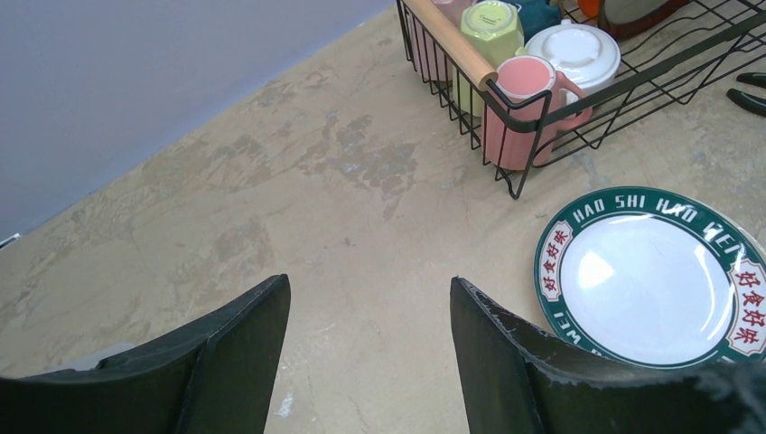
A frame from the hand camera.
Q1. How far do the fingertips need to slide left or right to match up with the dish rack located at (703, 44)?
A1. right 10.8in

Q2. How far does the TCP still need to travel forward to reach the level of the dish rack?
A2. ~9.7in

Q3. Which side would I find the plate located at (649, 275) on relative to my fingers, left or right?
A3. right

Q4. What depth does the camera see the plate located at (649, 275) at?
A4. ~15.0in

